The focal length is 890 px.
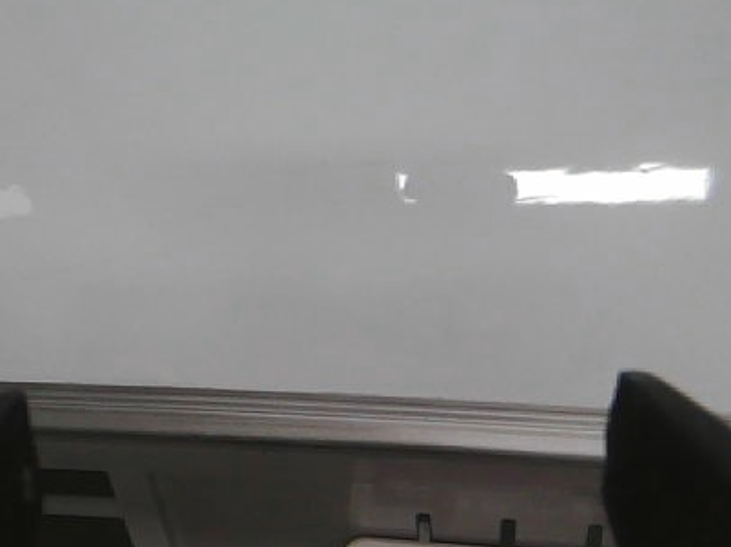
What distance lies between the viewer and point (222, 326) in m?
0.342

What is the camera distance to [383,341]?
0.335 metres

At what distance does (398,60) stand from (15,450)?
0.244 m

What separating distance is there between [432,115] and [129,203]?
121 millimetres

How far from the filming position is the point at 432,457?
33.7 centimetres

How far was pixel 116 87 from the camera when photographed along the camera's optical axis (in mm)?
336

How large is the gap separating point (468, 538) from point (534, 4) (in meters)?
0.265

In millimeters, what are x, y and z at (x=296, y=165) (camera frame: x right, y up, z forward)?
(-26, 41, 331)

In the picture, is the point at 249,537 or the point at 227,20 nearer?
the point at 227,20

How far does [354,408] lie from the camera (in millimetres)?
337

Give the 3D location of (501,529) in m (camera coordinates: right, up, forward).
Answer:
(0.065, -0.123, 0.444)

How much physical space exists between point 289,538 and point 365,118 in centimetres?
23.6

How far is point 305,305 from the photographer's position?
337mm

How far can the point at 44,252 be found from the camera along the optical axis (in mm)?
346

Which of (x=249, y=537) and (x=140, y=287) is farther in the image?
(x=249, y=537)

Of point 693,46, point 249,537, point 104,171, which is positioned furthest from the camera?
point 249,537

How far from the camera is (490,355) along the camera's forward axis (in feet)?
1.090

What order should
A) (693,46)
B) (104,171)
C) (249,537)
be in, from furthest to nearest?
1. (249,537)
2. (104,171)
3. (693,46)

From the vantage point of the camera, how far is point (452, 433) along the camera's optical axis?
1.094 ft

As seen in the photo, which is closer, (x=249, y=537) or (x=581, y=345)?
(x=581, y=345)

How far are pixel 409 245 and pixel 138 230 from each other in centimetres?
10.5

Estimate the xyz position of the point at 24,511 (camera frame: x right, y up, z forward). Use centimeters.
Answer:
(-4.2, -2.9, 11.1)

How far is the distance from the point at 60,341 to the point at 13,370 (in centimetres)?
2.3
